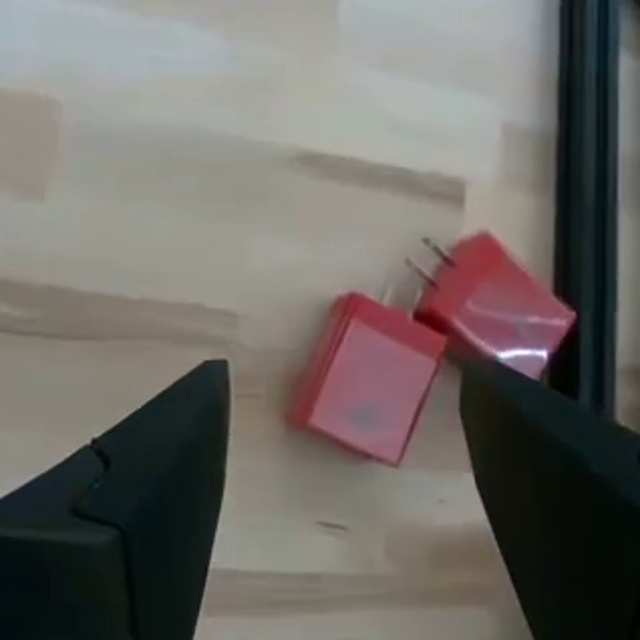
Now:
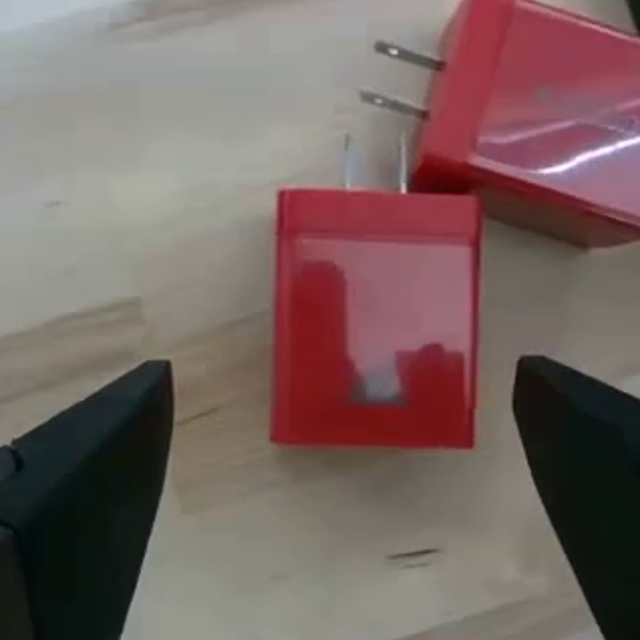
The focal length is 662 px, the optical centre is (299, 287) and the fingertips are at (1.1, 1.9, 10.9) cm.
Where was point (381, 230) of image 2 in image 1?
[395, 334]
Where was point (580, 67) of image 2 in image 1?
[521, 298]
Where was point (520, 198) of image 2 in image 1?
[468, 350]
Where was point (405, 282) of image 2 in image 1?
[396, 366]
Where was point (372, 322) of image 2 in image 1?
[371, 380]
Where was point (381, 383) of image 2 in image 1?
[362, 415]
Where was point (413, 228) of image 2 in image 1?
[411, 340]
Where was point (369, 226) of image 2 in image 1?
[389, 329]
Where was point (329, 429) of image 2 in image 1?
[326, 431]
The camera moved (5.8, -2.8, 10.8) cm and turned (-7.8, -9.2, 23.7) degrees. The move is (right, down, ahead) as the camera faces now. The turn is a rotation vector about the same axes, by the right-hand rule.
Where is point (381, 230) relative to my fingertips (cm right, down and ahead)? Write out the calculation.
Match in image 1: (395, 334)
Lens distortion: small
Corrected for the turn = (395, 334) rotated by (7.8, 9.2, -23.7) degrees = (497, 179)
Disparity in x = 497 − 381 = 116 px
Pixels from centre = 497 − 299 = 198 px
Depth = (focal length × move right − pixels from centre × move ahead) / disparity = (662 × 5.8 − 198 × 10.8) / 116 = (3839.6 − 2138.4) / 116 = 1701.2 / 116 = 14.7 cm
Right of the camera = (x − centre x) × depth / focal length = (381 − 299) × 14.7 / 662 = 1.8 cm
Down from the camera = (y − centre y) × depth / focal length = (230 − 287) × 14.7 / 662 = -1.3 cm
From the fingertips = (right, down, depth) − fingertips = (1.8, -1.3, 14.7) − (1.1, 1.9, 10.9) = (0.7, -3.2, 3.8) cm
Between the fingers? no
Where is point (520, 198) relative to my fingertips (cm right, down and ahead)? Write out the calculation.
Match in image 1: (468, 350)
Lens distortion: small
Corrected for the turn = (468, 350) rotated by (7.8, 9.2, -23.7) degrees = (578, 163)
Disparity in x = 578 − 520 = 58 px
Pixels from centre = 578 − 299 = 279 px
Depth = (focal length × move right − pixels from centre × move ahead) / disparity = (662 × 5.8 − 279 × 10.8) / 58 = (3839.6 − 3013.2) / 58 = 826.4 / 58 = 14.2 cm
Right of the camera = (x − centre x) × depth / focal length = (520 − 299) × 14.2 / 662 = 4.7 cm
Down from the camera = (y − centre y) × depth / focal length = (198 − 287) × 14.2 / 662 = -1.9 cm
From the fingertips = (right, down, depth) − fingertips = (4.7, -1.9, 14.2) − (1.1, 1.9, 10.9) = (3.6, -3.8, 3.3) cm
Between the fingers? no
